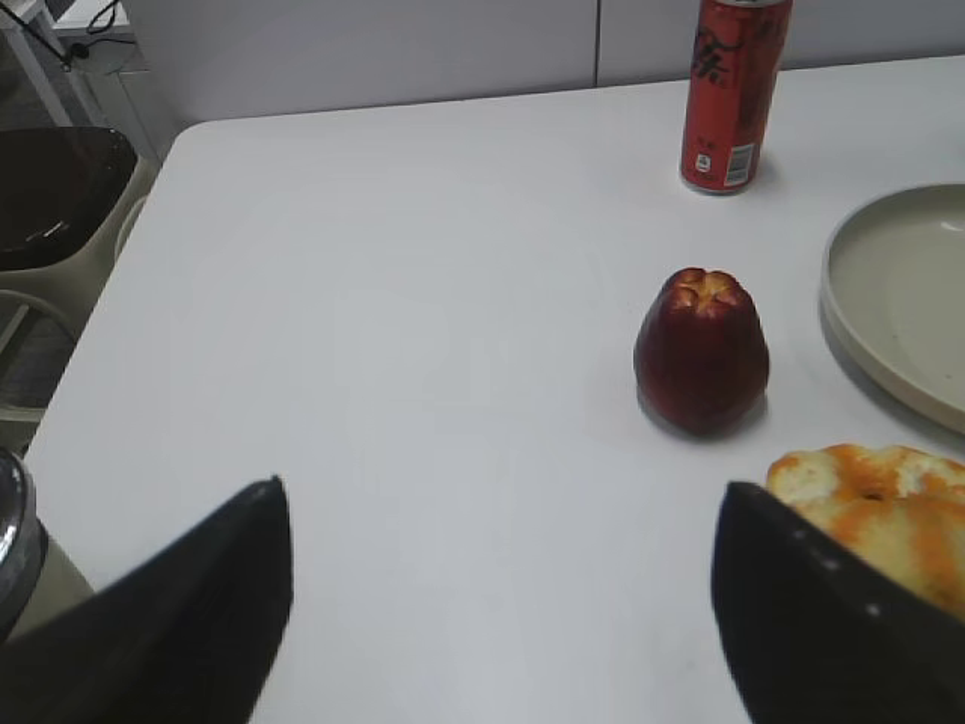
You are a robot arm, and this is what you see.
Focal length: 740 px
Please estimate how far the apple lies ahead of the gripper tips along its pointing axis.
24.4 cm

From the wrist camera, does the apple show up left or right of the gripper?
right

